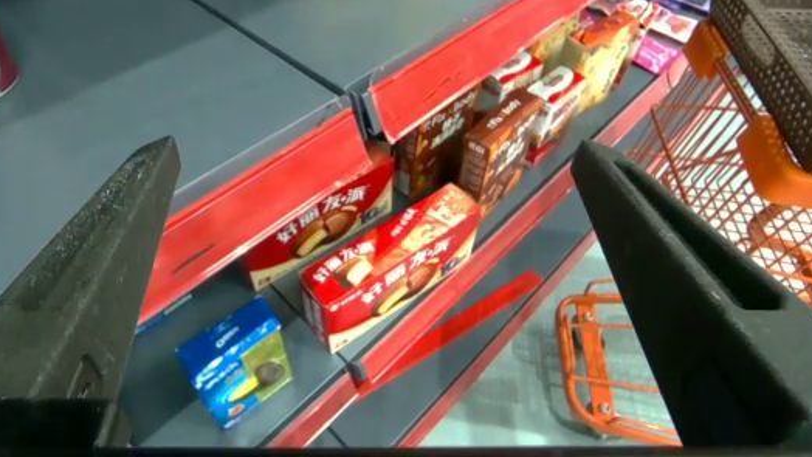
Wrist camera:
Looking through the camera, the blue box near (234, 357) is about 48 centimetres away.
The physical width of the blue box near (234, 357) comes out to 9 centimetres.
